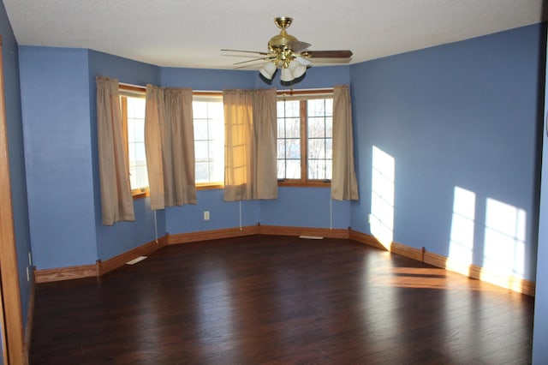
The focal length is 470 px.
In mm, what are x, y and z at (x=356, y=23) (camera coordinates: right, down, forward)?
(695, -1337, 3980)

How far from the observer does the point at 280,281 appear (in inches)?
190

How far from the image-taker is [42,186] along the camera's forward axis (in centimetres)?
480

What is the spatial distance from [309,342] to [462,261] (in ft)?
7.55

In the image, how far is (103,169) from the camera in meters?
5.01

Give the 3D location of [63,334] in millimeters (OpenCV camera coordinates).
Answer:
(-1634, 1181, 3676)

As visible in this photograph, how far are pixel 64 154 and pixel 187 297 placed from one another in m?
1.98

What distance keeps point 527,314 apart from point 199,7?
3541 millimetres

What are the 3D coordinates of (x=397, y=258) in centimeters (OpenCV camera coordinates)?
(146, 90, 559)

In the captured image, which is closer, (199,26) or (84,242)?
(199,26)

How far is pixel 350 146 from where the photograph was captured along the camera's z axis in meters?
6.29

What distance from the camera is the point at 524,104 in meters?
4.26

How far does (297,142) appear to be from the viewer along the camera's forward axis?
22.0ft

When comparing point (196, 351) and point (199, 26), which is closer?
point (196, 351)

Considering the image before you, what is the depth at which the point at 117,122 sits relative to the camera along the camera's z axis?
5.14m

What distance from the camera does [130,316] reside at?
399cm

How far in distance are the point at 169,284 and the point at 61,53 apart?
8.44ft

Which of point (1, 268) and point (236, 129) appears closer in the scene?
point (1, 268)

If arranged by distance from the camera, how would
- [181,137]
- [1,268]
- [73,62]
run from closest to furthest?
[1,268], [73,62], [181,137]

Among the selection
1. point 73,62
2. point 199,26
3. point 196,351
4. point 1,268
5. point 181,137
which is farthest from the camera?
point 181,137

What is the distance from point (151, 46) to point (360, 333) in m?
3.40

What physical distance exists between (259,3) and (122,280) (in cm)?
314

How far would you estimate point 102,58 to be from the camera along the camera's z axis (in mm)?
5098
